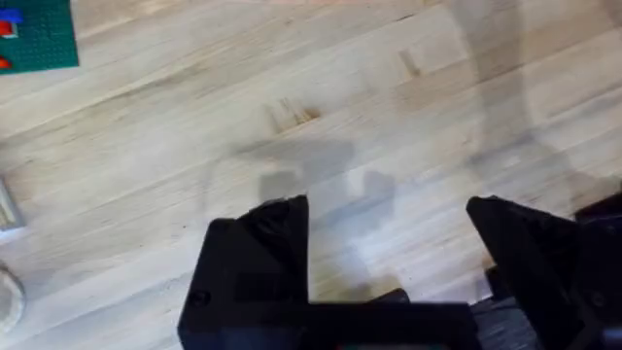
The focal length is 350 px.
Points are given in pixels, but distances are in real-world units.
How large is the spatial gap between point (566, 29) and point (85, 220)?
0.782 metres

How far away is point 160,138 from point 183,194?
0.088 m

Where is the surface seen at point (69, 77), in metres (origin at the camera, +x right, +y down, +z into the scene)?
(-0.342, -0.145, 0.506)

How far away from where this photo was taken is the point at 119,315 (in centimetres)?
51.7

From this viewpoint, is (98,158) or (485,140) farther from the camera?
(485,140)

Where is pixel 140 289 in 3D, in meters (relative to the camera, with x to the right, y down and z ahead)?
(-0.246, 0.162, 0.519)

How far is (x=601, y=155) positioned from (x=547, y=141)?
9.2cm

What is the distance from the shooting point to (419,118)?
0.540 metres

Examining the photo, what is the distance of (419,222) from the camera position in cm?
54.4

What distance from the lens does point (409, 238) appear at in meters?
0.543

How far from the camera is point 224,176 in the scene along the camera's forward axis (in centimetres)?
52.3

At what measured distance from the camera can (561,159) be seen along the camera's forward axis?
0.556 meters

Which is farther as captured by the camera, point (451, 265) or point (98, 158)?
point (451, 265)

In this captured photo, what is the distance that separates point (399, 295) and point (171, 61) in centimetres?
48.6

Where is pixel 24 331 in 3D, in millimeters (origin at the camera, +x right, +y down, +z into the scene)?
(-407, 219, 509)

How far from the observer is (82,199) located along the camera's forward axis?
511mm

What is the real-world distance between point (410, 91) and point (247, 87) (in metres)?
0.246

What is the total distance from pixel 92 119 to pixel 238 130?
20.8 cm

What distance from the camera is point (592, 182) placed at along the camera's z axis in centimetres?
56.1

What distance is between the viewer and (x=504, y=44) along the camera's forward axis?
546 mm
